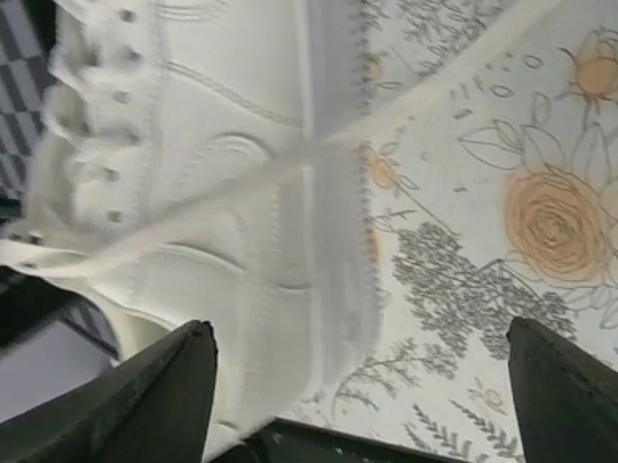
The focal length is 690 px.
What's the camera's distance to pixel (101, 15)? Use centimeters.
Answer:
approximately 23.0 cm
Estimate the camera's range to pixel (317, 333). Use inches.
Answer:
approximately 11.1 in
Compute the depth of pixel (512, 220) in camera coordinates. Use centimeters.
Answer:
approximately 23.1 cm
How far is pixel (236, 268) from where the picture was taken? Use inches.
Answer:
approximately 10.1 in
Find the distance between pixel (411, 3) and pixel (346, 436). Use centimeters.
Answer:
approximately 25.6 cm
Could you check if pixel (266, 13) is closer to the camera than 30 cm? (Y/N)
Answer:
Y
